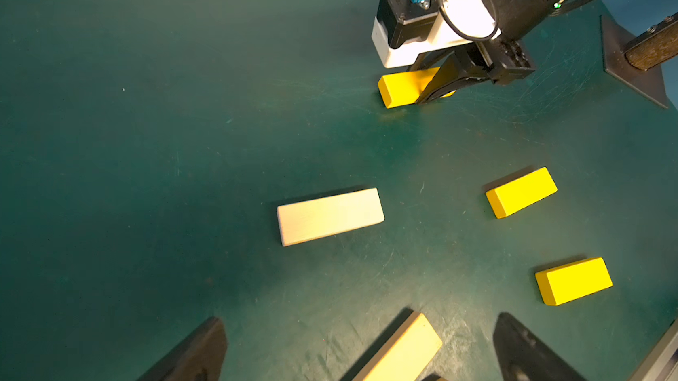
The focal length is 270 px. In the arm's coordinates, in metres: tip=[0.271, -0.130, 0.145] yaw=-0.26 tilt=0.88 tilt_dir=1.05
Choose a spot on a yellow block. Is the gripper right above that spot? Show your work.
Yellow block: pixel (575, 279)
Going straight down, the gripper lands at: (310, 284)
Gap right in the image ≈ 0.267 m
Gap up in the image ≈ -0.001 m
Image right, in the arm's axes = (cos(yaw), sin(yaw)) = (cos(-0.26), sin(-0.26)) = (0.966, -0.257)
Image up, in the arm's axes = (-sin(yaw), cos(yaw)) = (0.257, 0.966)
Move = gap right * image right + gap up * image up = 0.267 * (0.966, -0.257) + (-0.001) * (0.257, 0.966) = (0.258, -0.070) m
New position = tip + move = (0.271, -0.130) + (0.258, -0.070) = (0.529, -0.200) m
Distance to move = sqrt(0.258^2 + (-0.070)^2) = 0.267 m
Lined up (within 0.02 m)? 0.267 >= 0.02, so no
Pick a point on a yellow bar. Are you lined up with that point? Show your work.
Yellow bar: pixel (402, 86)
Going straight down, the gripper lands at: (310, 284)
Gap right in the image ≈ 0.078 m
Gap up in the image ≈ 0.169 m
Image right, in the arm's axes = (cos(yaw), sin(yaw)) = (cos(-0.26), sin(-0.26)) = (0.966, -0.257)
Image up, in the arm's axes = (-sin(yaw), cos(yaw)) = (0.257, 0.966)
Move = gap right * image right + gap up * image up = 0.078 * (0.966, -0.257) + 0.169 * (0.257, 0.966) = (0.119, 0.143) m
New position = tip + move = (0.271, -0.130) + (0.119, 0.143) = (0.390, 0.013) m
Distance to move = sqrt(0.119^2 + 0.143^2) = 0.186 m
Lined up (within 0.02 m)? 0.186 >= 0.02, so no
